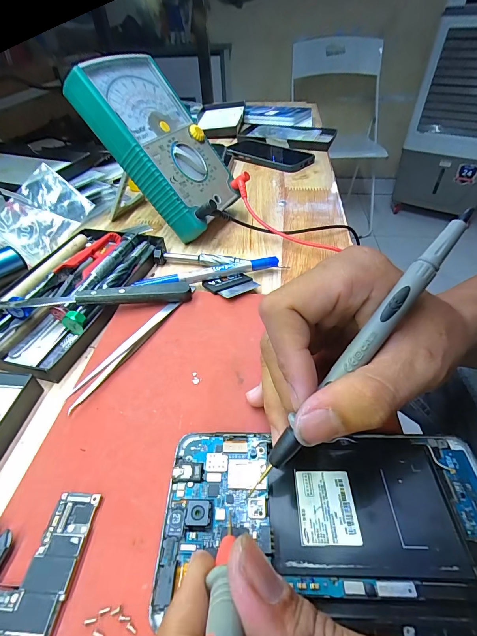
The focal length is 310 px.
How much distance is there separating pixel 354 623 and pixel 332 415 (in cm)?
7.5

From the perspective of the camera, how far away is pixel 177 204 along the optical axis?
0.30m

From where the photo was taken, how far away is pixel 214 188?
1.116 ft

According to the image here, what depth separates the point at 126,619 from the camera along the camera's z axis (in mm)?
120

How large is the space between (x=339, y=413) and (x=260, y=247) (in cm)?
24.0

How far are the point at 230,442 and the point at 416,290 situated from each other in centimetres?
11.4

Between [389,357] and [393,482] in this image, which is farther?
[393,482]

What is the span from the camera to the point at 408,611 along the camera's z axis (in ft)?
0.38

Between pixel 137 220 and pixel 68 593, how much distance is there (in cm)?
35.3

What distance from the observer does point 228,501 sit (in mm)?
143

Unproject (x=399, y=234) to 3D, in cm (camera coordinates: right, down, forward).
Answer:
(96.0, -49.7, 186.0)

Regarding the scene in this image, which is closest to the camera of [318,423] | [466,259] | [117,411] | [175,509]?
[318,423]

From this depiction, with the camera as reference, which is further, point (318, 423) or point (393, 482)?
point (393, 482)

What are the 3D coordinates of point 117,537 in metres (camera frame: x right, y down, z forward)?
(-0.054, 0.098, 0.139)

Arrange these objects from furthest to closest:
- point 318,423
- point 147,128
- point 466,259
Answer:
point 466,259 > point 147,128 > point 318,423

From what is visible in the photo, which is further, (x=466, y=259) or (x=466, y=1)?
(x=466, y=259)

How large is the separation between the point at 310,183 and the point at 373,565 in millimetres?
447

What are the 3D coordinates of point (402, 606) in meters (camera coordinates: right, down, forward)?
(0.062, 0.109, 0.118)

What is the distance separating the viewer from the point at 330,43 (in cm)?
157.0

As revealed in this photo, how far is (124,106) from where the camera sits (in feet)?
0.94

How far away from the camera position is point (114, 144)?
0.29m

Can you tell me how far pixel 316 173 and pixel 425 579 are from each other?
49.4 cm

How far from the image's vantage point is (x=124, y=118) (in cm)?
28.7
